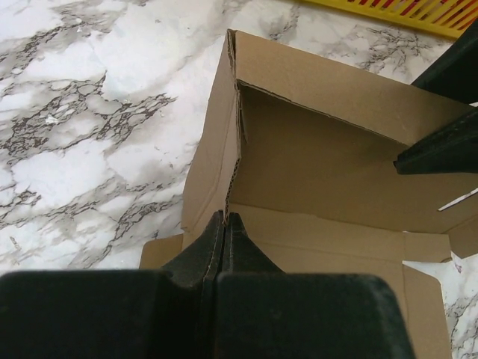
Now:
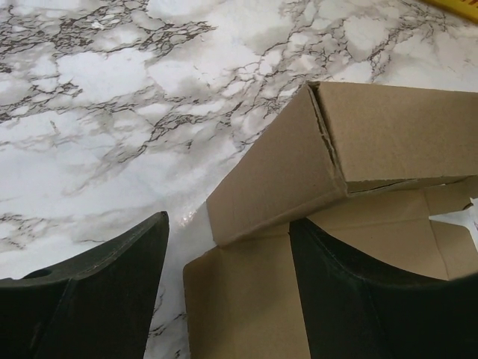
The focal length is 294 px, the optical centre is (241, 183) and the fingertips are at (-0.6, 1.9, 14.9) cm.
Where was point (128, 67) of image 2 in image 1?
[86, 161]
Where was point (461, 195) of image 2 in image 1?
[442, 247]
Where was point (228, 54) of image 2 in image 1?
[191, 127]
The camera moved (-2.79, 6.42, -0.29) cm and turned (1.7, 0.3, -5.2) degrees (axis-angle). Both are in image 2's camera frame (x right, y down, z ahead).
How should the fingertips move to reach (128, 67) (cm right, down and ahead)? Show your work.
Match in image 1: (86, 161)
Lens distortion: small
Without the rotation = (86, 161) rotated by (-1.7, -0.3, 5.2) degrees = (87, 156)
Parallax in y = 156 - 67 = 89 px
Pixels from centre = 156 - 183 = -27 px
Depth = (focal length · move down - pixels from centre · move ahead) / parallax = (294 · 6.42 - (-27) · (-0.29)) / 89 = (1887.48 - 7.83) / 89 = 1879.65 / 89 = 21.1 cm
Right of the camera = (x - centre x) · depth / focal length = (128 - 241) · 21.1 / 294 = -8.1 cm
Down from the camera = (y - centre y) · depth / focal length = (67 - 183) · 21.1 / 294 = -8.3 cm
From the fingertips = (right, down, depth) - fingertips = (-8.1, -8.3, 21.1) - (-0.6, 1.9, 14.9) = (-7.5, -10.2, 6.2) cm
Would closing now pinch that exact spot? no
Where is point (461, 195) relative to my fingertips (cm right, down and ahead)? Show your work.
Match in image 1: (442, 247)
Lens distortion: small
Without the rotation = (442, 247) rotated by (-1.7, -0.3, 5.2) degrees = (434, 274)
Parallax in y = 274 - 195 = 79 px
Pixels from centre = 274 - 183 = 91 px
Depth = (focal length · move down - pixels from centre · move ahead) / parallax = (294 · 6.42 - 91 · (-0.29)) / 79 = (1887.48 - (-26.39)) / 79 = 1913.87 / 79 = 24.2 cm
Right of the camera ≈ 18.5 cm
Down from the camera ≈ 1.0 cm
From the fingertips = (right, down, depth) - fingertips = (18.5, 1.0, 24.2) - (-0.6, 1.9, 14.9) = (19.1, -0.9, 9.3) cm
Would closing now pinch that exact spot? no
